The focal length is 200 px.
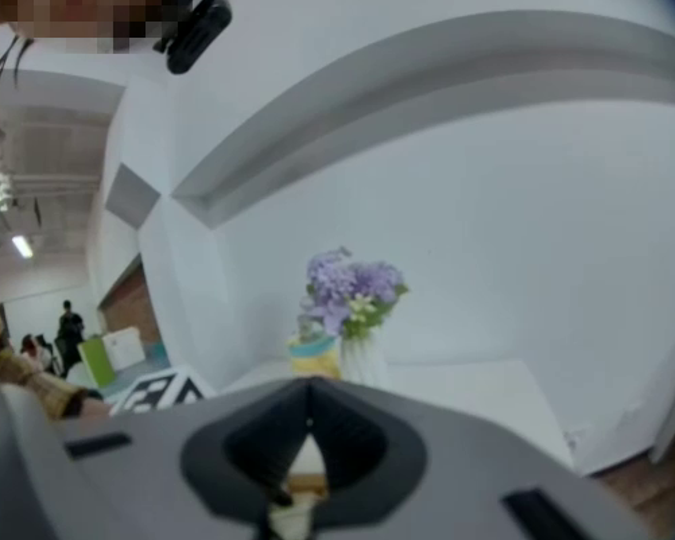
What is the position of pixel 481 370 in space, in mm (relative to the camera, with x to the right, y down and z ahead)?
(352, 233, 414)

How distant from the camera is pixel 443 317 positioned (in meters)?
0.47

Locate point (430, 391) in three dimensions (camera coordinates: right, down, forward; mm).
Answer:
(209, 258, 390)

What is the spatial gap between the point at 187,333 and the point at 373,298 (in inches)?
28.86

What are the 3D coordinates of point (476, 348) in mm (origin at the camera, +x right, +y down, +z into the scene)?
(345, 185, 442)

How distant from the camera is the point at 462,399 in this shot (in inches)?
13.88

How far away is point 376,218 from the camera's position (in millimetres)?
503

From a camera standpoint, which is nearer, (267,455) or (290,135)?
(267,455)

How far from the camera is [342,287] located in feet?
0.69

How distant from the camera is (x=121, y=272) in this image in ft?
3.87

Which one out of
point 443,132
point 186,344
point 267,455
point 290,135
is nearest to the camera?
point 267,455

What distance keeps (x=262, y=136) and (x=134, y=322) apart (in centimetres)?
248.8

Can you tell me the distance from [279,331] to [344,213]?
44.6 cm

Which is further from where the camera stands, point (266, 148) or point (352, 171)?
point (266, 148)

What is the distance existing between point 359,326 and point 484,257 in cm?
38.0

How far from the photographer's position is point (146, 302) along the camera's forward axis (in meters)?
1.28

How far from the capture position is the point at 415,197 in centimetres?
46.3

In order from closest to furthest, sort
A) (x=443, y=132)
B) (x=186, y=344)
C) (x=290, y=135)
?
(x=443, y=132) < (x=290, y=135) < (x=186, y=344)

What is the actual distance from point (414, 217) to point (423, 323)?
0.845ft

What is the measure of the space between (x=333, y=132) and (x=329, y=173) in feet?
0.39

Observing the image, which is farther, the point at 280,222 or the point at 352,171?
the point at 280,222

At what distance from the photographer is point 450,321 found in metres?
0.46

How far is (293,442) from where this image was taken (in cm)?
8.2
